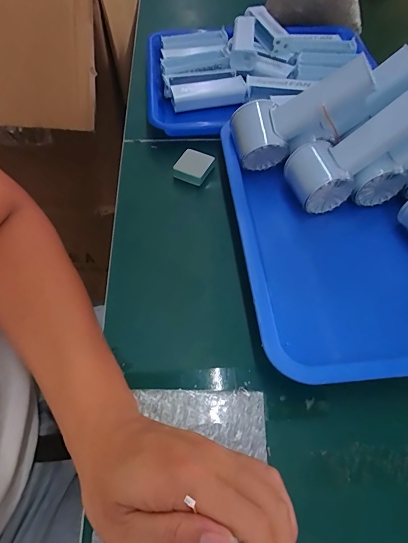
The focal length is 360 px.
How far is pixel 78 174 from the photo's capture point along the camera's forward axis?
557 millimetres

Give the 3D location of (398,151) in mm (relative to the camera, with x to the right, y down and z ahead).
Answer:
(196, -121, 362)

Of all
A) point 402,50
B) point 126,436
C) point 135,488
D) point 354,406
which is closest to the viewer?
point 135,488

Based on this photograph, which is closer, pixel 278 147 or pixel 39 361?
pixel 39 361

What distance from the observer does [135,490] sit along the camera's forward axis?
18.7 cm

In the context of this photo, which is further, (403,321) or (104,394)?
(403,321)

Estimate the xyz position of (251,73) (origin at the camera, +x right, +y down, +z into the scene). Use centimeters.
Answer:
(6.8, -28.2, 50.8)

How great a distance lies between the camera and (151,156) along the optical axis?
1.507 ft

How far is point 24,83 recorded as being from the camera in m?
0.484

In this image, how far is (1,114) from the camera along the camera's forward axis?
495 mm

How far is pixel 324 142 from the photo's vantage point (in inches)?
14.91

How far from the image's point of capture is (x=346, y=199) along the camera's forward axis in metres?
0.386

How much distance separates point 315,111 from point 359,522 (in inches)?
14.14

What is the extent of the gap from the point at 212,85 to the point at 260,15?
156mm

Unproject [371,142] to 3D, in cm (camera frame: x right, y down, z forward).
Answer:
(17.0, -13.1, 36.4)

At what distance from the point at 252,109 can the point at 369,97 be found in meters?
0.117

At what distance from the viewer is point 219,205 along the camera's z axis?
0.388 meters

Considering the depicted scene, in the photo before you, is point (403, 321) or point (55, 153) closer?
point (403, 321)

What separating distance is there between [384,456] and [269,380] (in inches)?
3.88

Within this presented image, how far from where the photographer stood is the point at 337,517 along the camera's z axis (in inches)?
10.00

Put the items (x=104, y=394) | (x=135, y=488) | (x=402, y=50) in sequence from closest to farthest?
(x=135, y=488) < (x=104, y=394) < (x=402, y=50)

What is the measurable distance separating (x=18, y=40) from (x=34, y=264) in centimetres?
37.7

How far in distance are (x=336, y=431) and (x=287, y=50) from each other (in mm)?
518
